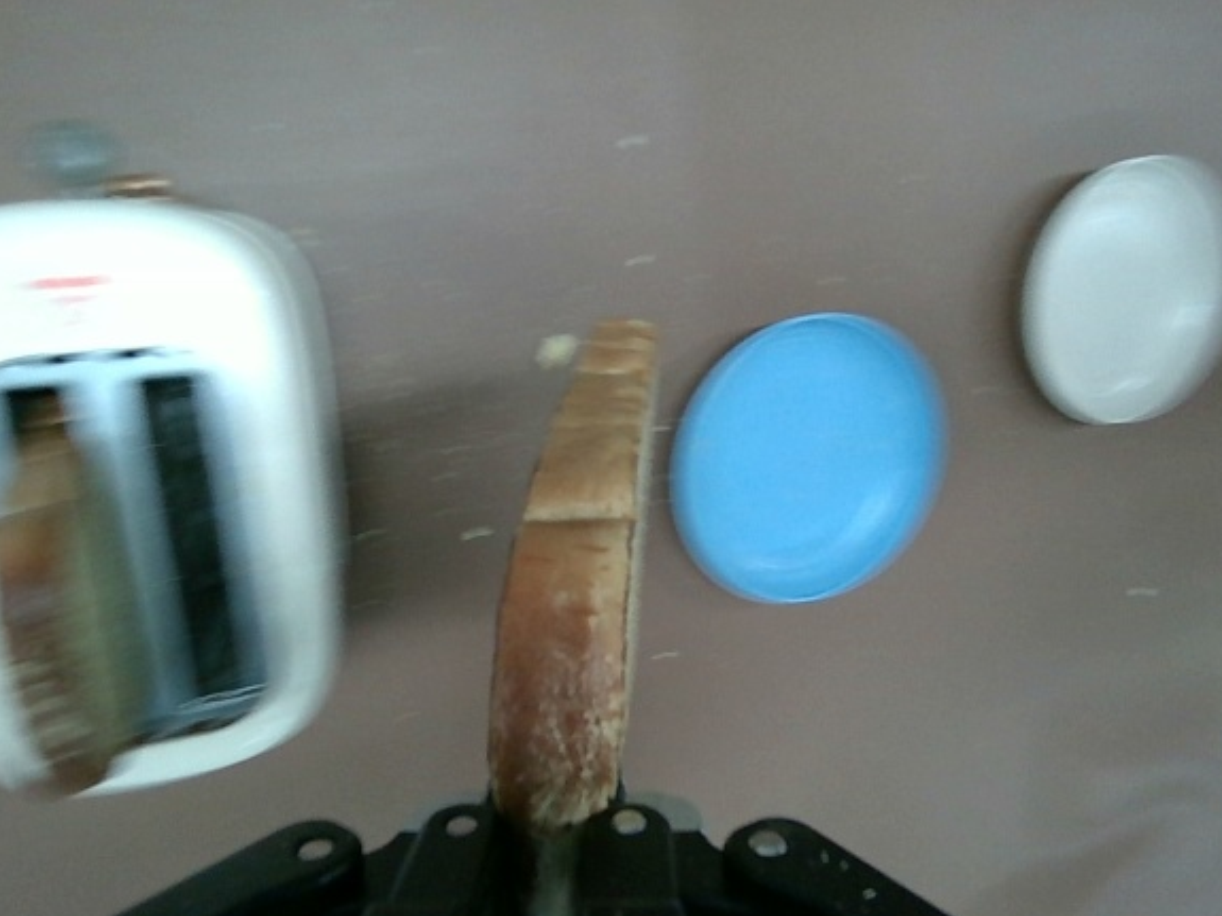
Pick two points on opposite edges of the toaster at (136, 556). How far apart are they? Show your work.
Actual size ~ 22.0 cm
Opposite edges: (136, 200), (136, 787)
Size in pixels = 787 - 200 = 587 px
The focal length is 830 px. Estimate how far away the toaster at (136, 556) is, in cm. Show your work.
Distance = focal length * actual size / size in pixels = 830 * 22.0 / 587 = 31.1 cm
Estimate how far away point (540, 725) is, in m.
0.12
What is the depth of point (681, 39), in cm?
48.7
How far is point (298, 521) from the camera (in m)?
0.32
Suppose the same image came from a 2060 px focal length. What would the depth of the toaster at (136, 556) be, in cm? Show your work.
Distance = focal length * actual size / size in pixels = 2060 * 22.0 / 587 = 77.2 cm
